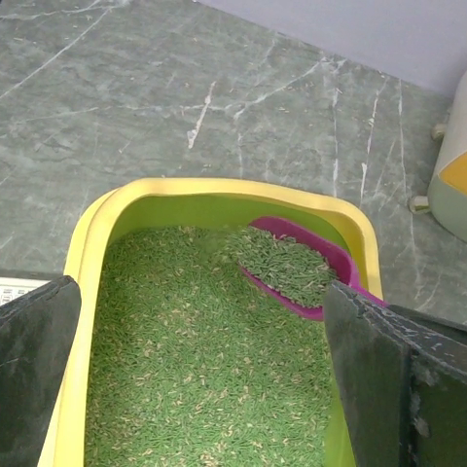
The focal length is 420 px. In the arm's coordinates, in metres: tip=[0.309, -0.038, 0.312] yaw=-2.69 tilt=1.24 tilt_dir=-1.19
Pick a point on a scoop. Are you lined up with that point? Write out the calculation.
Scoop: pixel (277, 226)
Where the gripper would land if lowered vertically: (149, 349)
Error right in the picture ~ 0.113 m
Error up in the picture ~ 0.115 m
Picture right, in the arm's axes = (cos(yaw), sin(yaw)) = (cos(-2.69), sin(-2.69)) = (-0.900, -0.436)
Picture up, in the arm's axes = (-sin(yaw), cos(yaw)) = (0.436, -0.900)
Move = error right * picture right + error up * picture up = 0.113 * (-0.900, -0.436) + 0.115 * (0.436, -0.900) = (-0.052, -0.153) m
Goal = tip + move = (0.309, -0.038) + (-0.052, -0.153) = (0.257, -0.191) m
Distance to move = sqrt((-0.052)**2 + (-0.153)**2) = 0.162 m
Lined up (within 0.02 m)? 0.162 >= 0.02, so no
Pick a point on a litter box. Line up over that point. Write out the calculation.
Litter box: pixel (120, 209)
Where the gripper would land if lowered vertically: (149, 349)
Error right in the picture ~ -0.036 m
Error up in the picture ~ 0.090 m
Picture right, in the arm's axes = (cos(yaw), sin(yaw)) = (cos(-2.69), sin(-2.69)) = (-0.900, -0.436)
Picture up, in the arm's axes = (-sin(yaw), cos(yaw)) = (0.436, -0.900)
Move = error right * picture right + error up * picture up = -0.036 * (-0.900, -0.436) + 0.090 * (0.436, -0.900) = (0.072, -0.065) m
Goal = tip + move = (0.309, -0.038) + (0.072, -0.065) = (0.381, -0.103) m
Distance to move = sqrt(0.072**2 + (-0.065)**2) = 0.097 m
Lined up before moving (within 0.02 m)? 0.097 >= 0.02, so no
